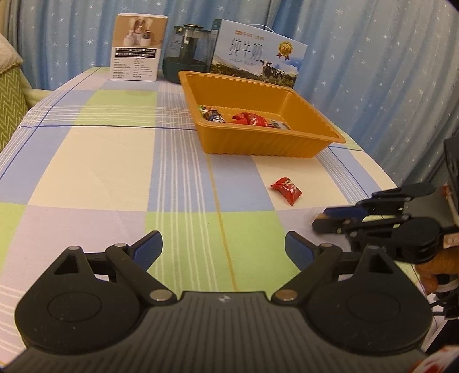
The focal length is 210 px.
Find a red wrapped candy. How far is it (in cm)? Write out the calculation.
Position in the image: (286, 190)
Edges: (277, 181), (298, 199)
Span in the image = sqrt((298 - 277)**2 + (199 - 181)**2) = 28 px
Actual span ~ 3.7 cm
Distance from the camera = focal length * actual span / span in the image = 210 * 3.7 / 28 = 27.8 cm
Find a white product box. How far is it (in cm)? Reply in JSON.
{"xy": [138, 47], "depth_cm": 43.8}
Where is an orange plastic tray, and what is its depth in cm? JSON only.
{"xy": [258, 143], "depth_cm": 30.8}
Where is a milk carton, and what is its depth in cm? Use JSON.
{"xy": [258, 54], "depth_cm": 52.6}
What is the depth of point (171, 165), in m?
0.27
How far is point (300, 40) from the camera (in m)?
0.65
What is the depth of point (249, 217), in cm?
23.7
